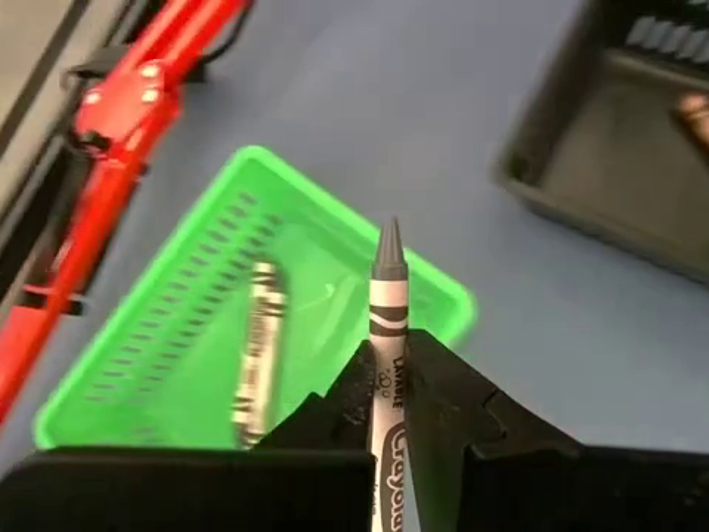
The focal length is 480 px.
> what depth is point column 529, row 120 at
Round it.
About 18 cm.
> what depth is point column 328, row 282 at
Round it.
About 23 cm.
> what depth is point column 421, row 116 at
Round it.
About 24 cm.
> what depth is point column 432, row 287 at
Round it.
About 17 cm.
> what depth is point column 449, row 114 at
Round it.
About 24 cm.
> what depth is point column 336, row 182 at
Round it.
About 25 cm.
